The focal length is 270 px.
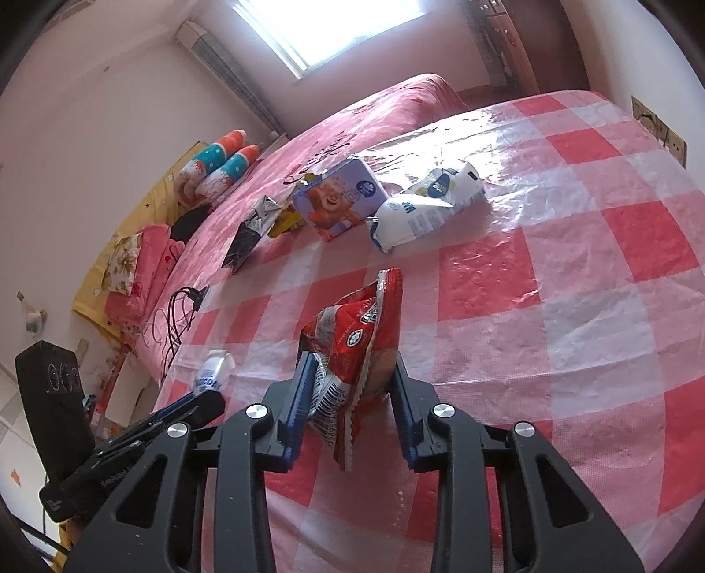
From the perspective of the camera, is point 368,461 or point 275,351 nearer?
point 368,461

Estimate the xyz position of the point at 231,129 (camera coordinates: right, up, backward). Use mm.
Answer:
(-1349, 1772, -2353)

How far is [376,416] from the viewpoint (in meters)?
0.13

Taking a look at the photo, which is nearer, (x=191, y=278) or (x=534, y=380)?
(x=534, y=380)

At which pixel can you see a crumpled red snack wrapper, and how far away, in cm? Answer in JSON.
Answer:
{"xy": [352, 344], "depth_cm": 9.7}

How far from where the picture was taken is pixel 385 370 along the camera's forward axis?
0.10 meters

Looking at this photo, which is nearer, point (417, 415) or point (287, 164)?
point (417, 415)

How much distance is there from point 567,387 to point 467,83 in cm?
257.6

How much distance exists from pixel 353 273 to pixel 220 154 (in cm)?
215.0

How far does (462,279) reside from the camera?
0.487 ft

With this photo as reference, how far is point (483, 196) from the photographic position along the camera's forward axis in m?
0.18

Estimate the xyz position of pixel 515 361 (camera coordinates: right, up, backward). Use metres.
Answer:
(0.072, -0.031, -0.105)

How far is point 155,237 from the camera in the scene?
4.555ft

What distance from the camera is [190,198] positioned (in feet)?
6.01

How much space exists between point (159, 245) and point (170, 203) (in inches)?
27.67

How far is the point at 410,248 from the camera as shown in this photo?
7.47 inches

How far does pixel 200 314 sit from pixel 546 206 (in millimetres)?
441

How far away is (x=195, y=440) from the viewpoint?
0.207 ft
